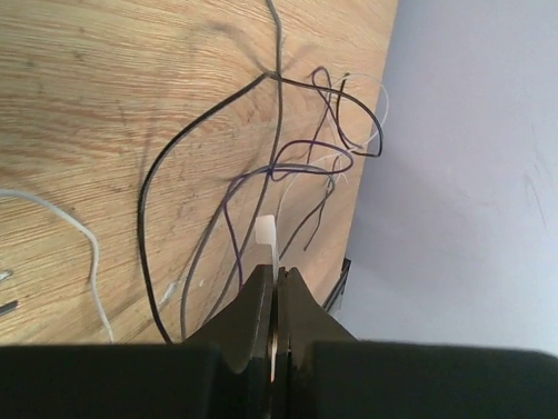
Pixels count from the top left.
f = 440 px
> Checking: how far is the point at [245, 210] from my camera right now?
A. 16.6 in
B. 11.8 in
B
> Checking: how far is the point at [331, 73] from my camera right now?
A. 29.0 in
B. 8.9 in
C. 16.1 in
C
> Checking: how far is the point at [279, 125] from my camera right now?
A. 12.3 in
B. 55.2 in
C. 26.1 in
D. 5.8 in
A
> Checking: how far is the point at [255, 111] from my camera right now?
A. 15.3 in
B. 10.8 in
B
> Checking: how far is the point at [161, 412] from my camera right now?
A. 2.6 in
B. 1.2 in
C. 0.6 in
B
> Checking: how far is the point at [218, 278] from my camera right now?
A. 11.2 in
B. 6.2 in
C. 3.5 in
A
